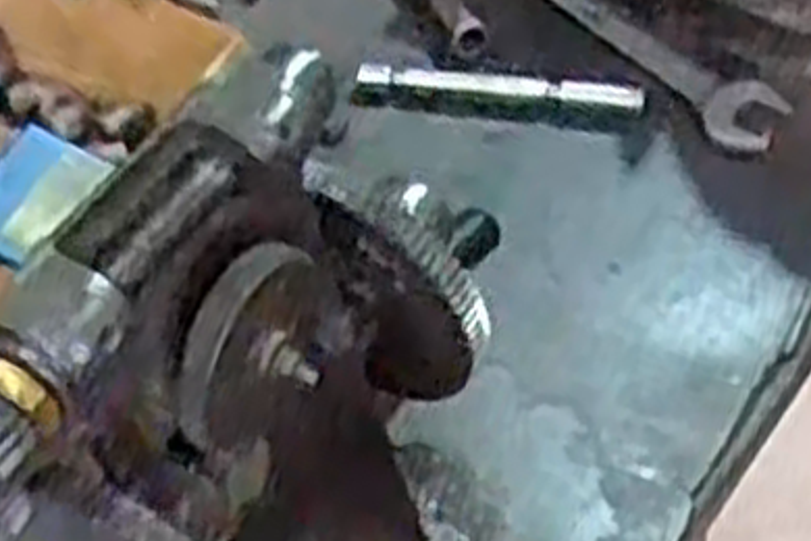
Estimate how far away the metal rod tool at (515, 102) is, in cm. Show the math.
Edges: (352, 85), (646, 110)
Real size parallel to the image plane ≈ 11.0 cm
Size in the image = √((646 - 352)² + (110 - 85)²) = 295 px
Focal length ≈ 1580 px
Distance = focal length × real size / size in the image = 1580 × 11.0 / 295 = 58.9 cm
